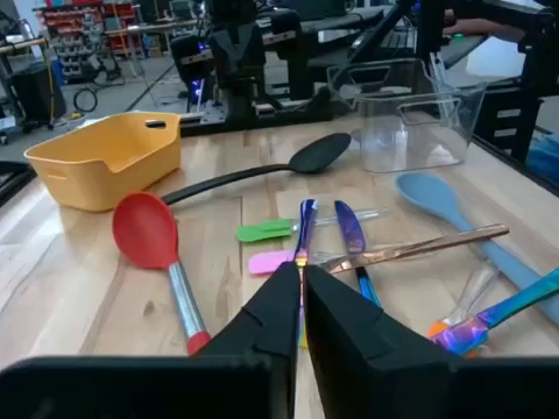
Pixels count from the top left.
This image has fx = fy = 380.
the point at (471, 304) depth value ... 27.4 centimetres
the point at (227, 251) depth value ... 33.2 centimetres
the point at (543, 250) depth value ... 32.4 centimetres
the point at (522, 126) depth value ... 78.6 centimetres
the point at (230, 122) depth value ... 64.8 centimetres
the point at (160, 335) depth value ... 26.6 centimetres
